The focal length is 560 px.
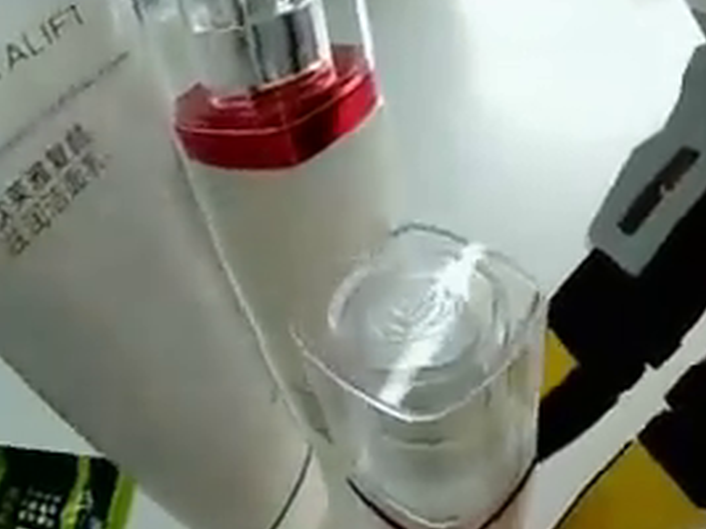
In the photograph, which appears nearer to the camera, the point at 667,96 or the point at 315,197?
the point at 315,197

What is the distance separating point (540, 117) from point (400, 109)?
0.318 ft

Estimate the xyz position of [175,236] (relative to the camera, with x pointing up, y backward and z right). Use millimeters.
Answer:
(6, -99, -32)

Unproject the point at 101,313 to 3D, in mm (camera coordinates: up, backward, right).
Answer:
(-7, -84, -41)

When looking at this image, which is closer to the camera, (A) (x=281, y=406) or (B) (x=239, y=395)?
(B) (x=239, y=395)

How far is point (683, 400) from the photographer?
0.091m

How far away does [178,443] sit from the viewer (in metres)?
0.105

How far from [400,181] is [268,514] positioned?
0.218 meters

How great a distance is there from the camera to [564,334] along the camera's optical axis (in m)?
0.127

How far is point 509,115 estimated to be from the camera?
356mm

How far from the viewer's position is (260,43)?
0.101 metres

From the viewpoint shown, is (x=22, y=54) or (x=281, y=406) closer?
(x=22, y=54)

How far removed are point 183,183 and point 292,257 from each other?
0.030m

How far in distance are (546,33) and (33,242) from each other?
1.673 feet

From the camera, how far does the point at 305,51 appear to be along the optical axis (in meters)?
0.106

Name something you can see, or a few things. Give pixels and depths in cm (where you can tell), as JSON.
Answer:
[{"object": "white REVITALIFT tube", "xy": [43, 212], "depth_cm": 7.4}, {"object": "small bottle", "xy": [427, 387]}, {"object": "red band", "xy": [268, 107]}]

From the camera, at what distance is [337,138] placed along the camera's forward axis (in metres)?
0.110

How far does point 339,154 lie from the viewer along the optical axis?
112 mm
